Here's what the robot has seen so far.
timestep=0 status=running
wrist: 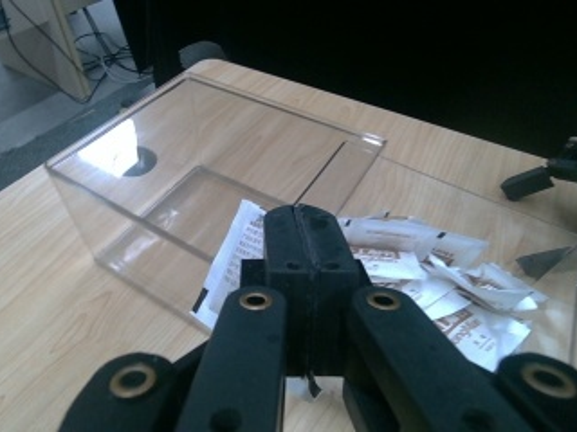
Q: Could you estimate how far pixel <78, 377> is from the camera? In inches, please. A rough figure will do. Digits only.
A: 10
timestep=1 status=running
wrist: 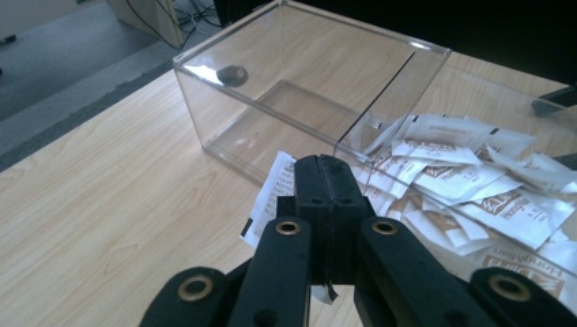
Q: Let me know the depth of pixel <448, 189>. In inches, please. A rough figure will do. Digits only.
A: 9
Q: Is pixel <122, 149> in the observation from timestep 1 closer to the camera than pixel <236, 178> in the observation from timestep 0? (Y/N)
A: Y
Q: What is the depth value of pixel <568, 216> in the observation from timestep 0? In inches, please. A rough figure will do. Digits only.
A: 16
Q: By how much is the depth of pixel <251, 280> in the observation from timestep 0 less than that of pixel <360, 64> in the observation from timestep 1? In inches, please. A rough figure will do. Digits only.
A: 9
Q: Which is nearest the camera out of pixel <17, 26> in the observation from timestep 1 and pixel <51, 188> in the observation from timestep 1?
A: pixel <51, 188> in the observation from timestep 1
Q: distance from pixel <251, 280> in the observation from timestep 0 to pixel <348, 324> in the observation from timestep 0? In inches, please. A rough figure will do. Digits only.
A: 1
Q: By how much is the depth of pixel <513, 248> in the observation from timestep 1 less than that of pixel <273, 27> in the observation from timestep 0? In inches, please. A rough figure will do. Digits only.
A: 33
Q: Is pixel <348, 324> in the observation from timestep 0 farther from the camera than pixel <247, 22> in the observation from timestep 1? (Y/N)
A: N
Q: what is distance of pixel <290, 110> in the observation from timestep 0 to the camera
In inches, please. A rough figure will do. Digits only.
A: 12
